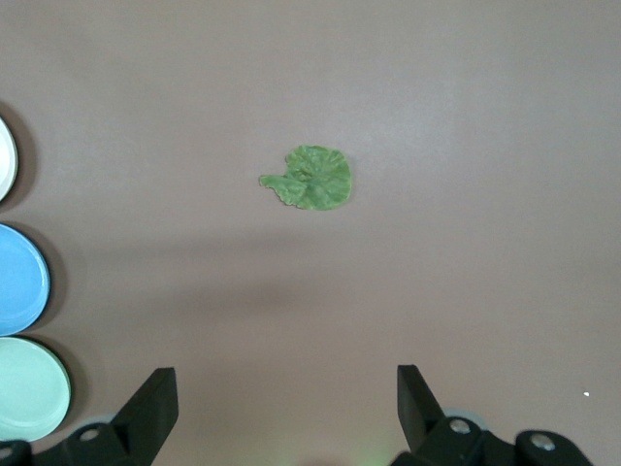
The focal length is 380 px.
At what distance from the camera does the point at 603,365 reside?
0.643 metres

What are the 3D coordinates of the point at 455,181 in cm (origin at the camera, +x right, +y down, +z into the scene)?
(22.9, -8.6, 60.0)

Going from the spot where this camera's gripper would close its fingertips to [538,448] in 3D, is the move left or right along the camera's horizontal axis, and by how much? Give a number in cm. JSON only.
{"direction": "right", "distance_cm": 6.7}

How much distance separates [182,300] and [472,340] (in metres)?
0.502

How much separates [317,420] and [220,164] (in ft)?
1.577

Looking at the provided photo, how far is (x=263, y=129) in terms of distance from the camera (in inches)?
23.45

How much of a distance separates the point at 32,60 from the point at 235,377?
61.4 centimetres

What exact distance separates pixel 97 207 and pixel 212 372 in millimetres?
345

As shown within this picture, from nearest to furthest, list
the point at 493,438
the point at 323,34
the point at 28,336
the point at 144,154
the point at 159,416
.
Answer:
the point at 493,438 → the point at 159,416 → the point at 323,34 → the point at 144,154 → the point at 28,336

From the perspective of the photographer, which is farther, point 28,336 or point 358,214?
point 28,336

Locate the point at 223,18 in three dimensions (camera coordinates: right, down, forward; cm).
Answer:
(-13.6, -33.0, 57.1)

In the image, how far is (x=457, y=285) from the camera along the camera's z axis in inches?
24.69

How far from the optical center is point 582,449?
26.37 inches

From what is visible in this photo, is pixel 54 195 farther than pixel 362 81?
Yes

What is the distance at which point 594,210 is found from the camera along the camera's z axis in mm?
601

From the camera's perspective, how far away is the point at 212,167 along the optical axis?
607 mm

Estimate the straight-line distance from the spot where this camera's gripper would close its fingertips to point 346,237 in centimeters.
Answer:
46.4

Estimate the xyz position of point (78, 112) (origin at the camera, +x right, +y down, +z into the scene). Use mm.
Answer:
(-378, -197, 599)

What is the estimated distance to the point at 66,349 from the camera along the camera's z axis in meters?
0.665

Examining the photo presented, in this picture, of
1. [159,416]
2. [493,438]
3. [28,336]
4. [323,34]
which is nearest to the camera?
[493,438]

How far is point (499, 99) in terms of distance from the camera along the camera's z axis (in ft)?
1.897

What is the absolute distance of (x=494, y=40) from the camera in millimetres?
565

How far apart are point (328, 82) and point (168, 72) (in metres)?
0.252

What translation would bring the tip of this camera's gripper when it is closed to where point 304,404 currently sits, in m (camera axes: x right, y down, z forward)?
(-0.004, 0.244, 0.505)

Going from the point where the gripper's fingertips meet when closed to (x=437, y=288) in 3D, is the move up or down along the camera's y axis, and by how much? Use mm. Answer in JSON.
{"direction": "down", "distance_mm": 31}

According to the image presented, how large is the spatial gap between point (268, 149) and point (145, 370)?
0.447m
